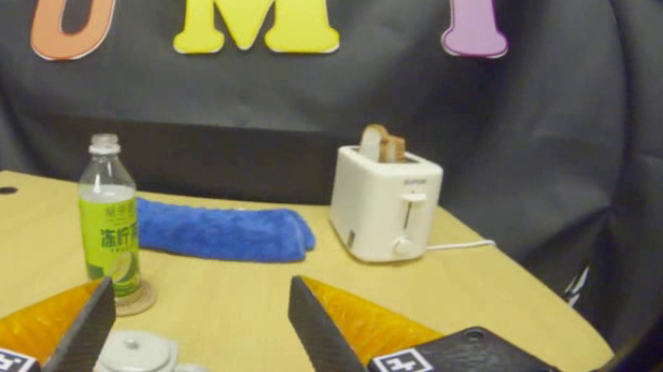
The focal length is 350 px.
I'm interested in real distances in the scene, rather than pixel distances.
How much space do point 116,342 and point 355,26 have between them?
2.351 ft

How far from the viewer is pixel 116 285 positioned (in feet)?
1.050

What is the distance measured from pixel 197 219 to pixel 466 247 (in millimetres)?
504

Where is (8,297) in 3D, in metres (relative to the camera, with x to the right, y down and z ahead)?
(-0.357, 0.170, 0.270)

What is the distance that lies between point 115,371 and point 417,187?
1.450 ft

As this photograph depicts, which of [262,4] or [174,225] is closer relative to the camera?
[174,225]

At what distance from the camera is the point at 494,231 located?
0.818 meters

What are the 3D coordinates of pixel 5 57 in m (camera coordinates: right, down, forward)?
(-0.915, -0.433, 0.644)

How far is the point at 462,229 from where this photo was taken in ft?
2.349

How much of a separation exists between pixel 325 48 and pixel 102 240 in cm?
59.1

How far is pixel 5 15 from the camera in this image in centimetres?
61.4

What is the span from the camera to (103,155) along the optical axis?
0.283m

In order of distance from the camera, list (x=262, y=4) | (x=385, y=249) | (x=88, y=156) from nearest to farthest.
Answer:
(x=385, y=249), (x=262, y=4), (x=88, y=156)

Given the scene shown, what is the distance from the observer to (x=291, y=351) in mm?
331

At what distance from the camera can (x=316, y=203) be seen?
820 mm

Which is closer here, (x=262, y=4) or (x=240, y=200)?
(x=262, y=4)

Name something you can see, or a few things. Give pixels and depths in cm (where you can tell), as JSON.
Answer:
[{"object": "small white teapot", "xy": [143, 367], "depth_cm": 18.5}, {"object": "white toaster", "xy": [383, 203], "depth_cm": 51.9}, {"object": "wooden table", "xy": [482, 316]}, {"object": "bottle", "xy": [109, 235], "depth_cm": 29.5}, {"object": "folded blue towel", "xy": [219, 232], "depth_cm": 57.8}, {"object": "coaster", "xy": [138, 299], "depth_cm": 35.5}]

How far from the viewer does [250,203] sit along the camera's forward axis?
31.44 inches
